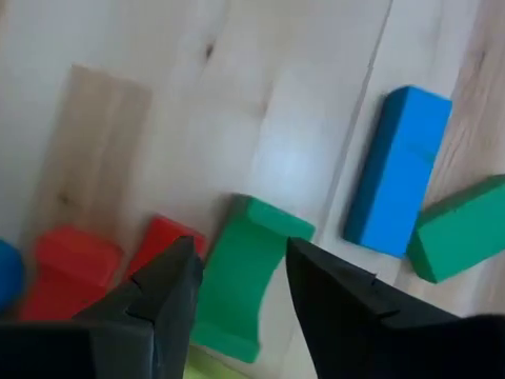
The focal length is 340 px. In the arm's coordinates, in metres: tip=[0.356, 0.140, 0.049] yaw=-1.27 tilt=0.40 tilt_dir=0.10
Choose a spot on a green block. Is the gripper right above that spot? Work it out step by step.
Green block: pixel (471, 225)
Where the gripper would land: (232, 240)
Gap right in the image ≈ 0.112 m
Gap up in the image ≈ 0.005 m
Image right, in the arm's axes = (cos(yaw), sin(yaw)) = (cos(-1.27), sin(-1.27)) = (0.296, -0.955)
Image up, in the arm's axes = (-sin(yaw), cos(yaw)) = (0.955, 0.296)
Move = gap right * image right + gap up * image up = 0.112 * (0.296, -0.955) + 0.005 * (0.955, 0.296) = (0.038, -0.105) m
Target = tip + move = (0.356, 0.140) + (0.038, -0.105) = (0.394, 0.035) m
Length of the move = sqrt(0.038^2 + (-0.105)^2) = 0.112 m
Lined up (within 0.02 m)? 0.112 >= 0.02, so no
